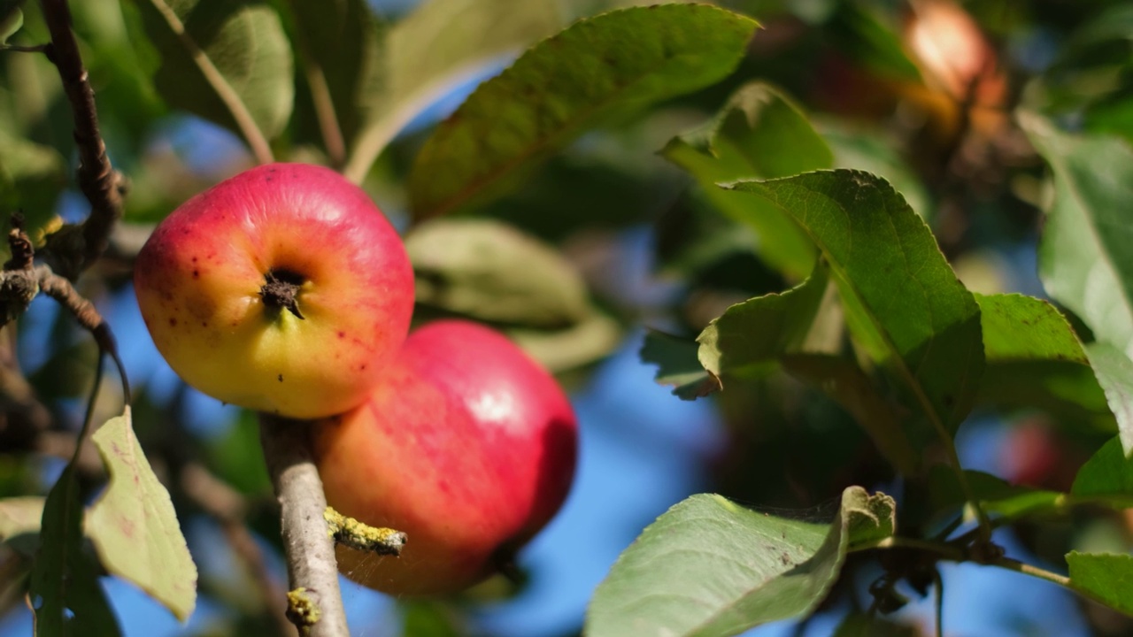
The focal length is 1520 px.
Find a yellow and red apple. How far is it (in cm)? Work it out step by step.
Pixel: (276, 290)
Edge pixels: (136, 270), (411, 310)
Size in the image = sqrt((411 - 136)**2 + (310 - 270)**2) = 278 px
Physical size ~ 5.6 cm
Distance = focal length * physical size / size in the image = 1520 * 5.6 / 278 = 30.6 cm
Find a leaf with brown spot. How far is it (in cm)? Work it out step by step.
Pixel: (141, 523)
Edge pixels: (104, 425), (181, 620)
Size in the image = sqrt((181 - 104)**2 + (620 - 425)**2) = 210 px
Physical size ~ 3.7 cm
Distance = focal length * physical size / size in the image = 1520 * 3.7 / 210 = 26.8 cm
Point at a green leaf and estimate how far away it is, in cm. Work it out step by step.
Pixel: (728, 568)
Edge pixels: (590, 607), (892, 523)
Size in the image = sqrt((892 - 590)**2 + (607 - 523)**2) = 313 px
Physical size ~ 5.7 cm
Distance = focal length * physical size / size in the image = 1520 * 5.7 / 313 = 27.7 cm
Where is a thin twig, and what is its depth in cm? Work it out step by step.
Pixel: (83, 318)
Edge pixels: (42, 265), (129, 402)
Size in the image = sqrt((129 - 42)**2 + (402 - 265)**2) = 162 px
Physical size ~ 3.3 cm
Distance = focal length * physical size / size in the image = 1520 * 3.3 / 162 = 31.0 cm
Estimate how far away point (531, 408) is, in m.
0.35
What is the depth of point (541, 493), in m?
0.35
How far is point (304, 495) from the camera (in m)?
0.31
